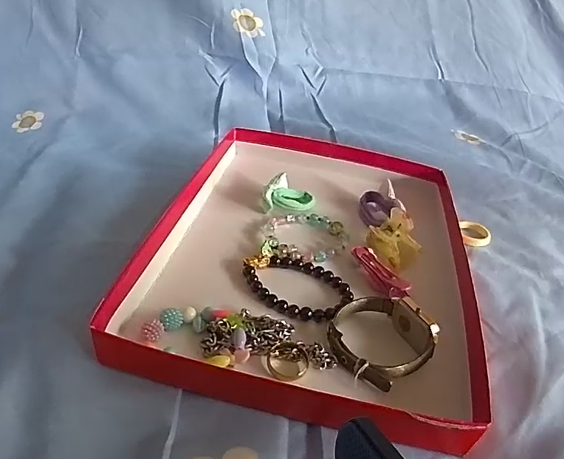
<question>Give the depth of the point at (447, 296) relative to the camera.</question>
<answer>0.301 meters from the camera.</answer>
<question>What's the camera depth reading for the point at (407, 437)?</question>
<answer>About 0.200 meters.</answer>
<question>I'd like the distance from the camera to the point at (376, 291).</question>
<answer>That's 0.302 meters.</answer>
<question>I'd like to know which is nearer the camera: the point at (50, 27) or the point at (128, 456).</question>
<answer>The point at (128, 456), I think.</answer>
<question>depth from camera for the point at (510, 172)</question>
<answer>Somewhere near 0.492 meters.</answer>
